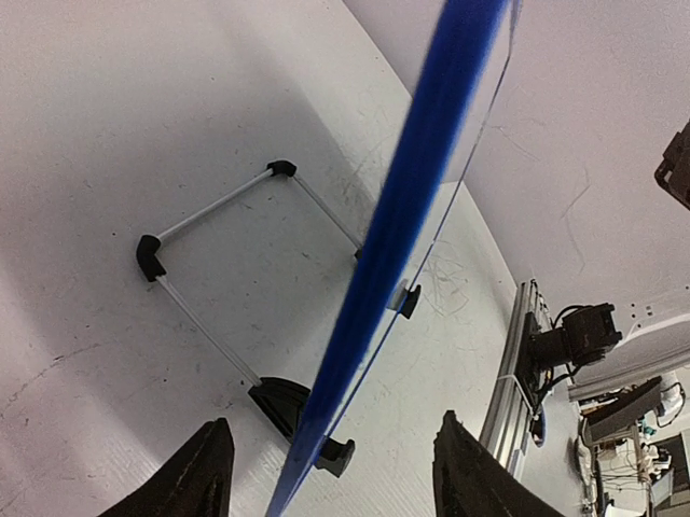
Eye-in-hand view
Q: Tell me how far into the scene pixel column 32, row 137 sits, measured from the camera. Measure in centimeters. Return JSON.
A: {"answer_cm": 15.2}
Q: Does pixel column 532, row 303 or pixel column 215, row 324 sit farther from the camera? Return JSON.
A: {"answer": "pixel column 532, row 303"}
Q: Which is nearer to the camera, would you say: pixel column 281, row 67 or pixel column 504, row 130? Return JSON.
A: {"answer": "pixel column 281, row 67"}
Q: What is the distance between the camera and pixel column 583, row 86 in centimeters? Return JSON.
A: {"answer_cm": 50.3}
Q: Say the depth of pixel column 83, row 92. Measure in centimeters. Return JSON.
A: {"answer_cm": 18.4}
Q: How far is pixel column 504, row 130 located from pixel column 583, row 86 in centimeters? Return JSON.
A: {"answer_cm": 17.9}
